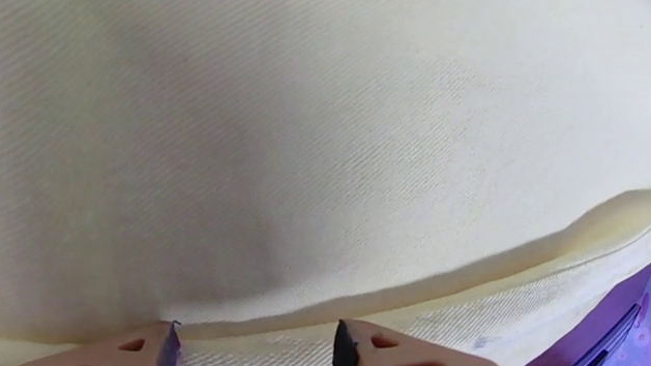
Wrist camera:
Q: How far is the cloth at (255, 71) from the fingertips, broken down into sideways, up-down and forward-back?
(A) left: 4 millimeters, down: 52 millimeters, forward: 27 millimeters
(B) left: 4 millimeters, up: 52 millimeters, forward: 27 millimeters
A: (B)
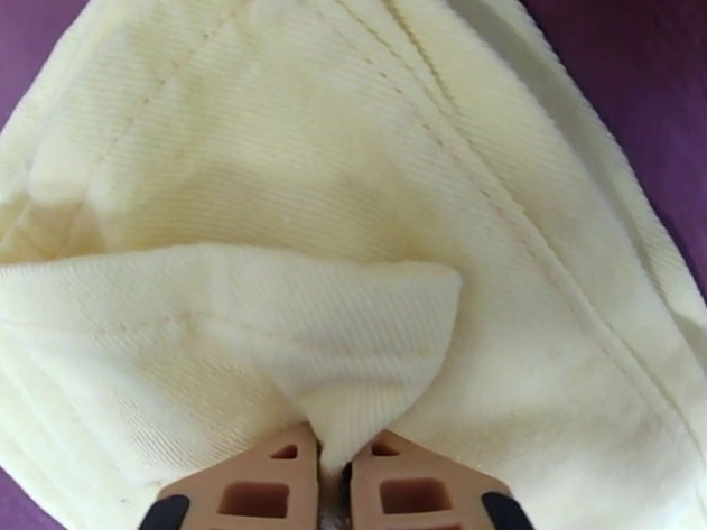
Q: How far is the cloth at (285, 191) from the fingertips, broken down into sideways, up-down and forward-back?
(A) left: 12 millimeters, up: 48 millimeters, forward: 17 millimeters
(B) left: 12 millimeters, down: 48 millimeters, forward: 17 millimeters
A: (A)
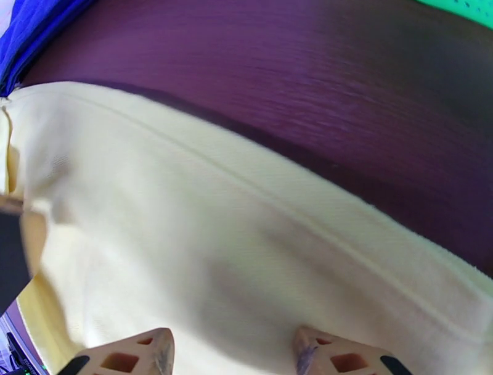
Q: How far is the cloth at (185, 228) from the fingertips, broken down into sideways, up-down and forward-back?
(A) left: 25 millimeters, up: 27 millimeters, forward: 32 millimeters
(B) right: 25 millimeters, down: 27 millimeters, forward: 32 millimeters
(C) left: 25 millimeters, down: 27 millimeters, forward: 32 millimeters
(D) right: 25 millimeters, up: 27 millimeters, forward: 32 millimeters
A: (A)
